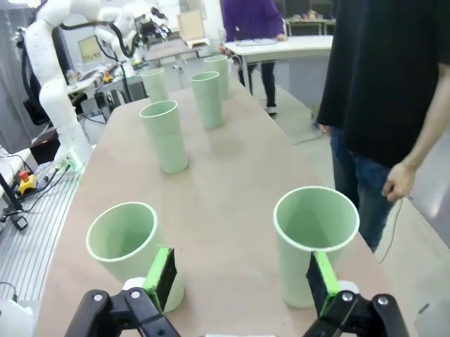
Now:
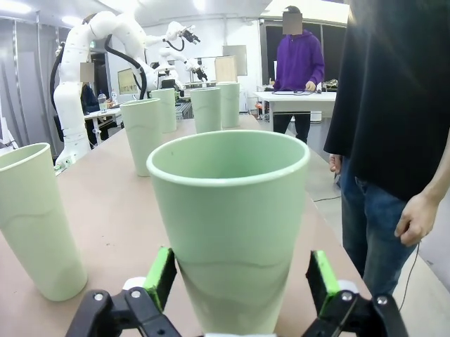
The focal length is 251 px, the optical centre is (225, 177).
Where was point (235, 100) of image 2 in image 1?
[225, 72]
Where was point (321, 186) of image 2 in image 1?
[301, 129]
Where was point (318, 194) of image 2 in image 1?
[299, 137]
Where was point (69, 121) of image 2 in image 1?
[61, 120]
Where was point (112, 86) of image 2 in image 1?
[74, 57]
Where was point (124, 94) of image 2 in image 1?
[88, 63]
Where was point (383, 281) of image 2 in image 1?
[375, 226]
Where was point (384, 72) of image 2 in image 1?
[376, 66]
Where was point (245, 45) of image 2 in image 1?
out of view
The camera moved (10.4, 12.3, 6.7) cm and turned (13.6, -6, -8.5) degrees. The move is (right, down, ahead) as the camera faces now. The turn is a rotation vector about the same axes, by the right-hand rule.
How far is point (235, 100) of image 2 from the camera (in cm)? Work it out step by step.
In image 1: (225, 72)
Lens distortion: too large to triangulate
Depth by eye ≈ 88.9 cm
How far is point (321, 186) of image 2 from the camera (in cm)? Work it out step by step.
In image 1: (301, 129)
Lens distortion: too large to triangulate
Depth by eye ≈ 242.4 cm
